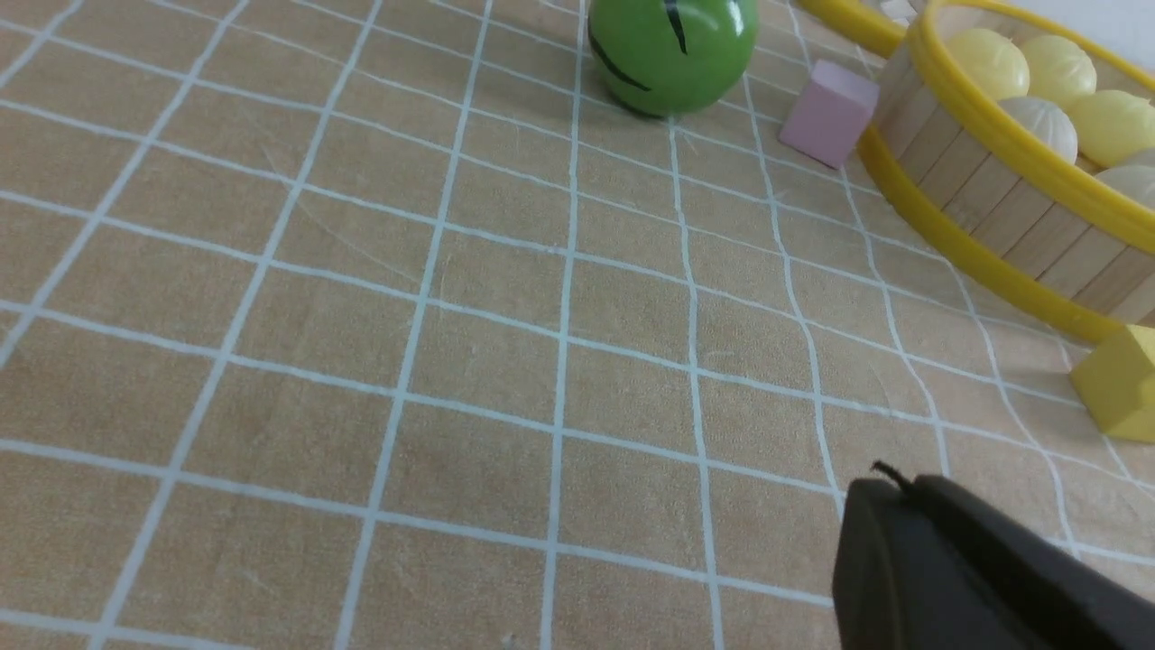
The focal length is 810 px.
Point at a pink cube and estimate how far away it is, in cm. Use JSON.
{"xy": [832, 111], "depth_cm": 39.9}
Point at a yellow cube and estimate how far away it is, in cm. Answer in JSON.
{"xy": [1113, 377], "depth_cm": 34.4}
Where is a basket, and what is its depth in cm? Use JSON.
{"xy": [1032, 227], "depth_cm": 36.9}
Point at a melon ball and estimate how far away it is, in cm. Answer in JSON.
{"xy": [988, 57], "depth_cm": 43.4}
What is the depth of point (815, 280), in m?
0.34
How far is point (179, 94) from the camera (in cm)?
28.2
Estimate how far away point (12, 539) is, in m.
0.17
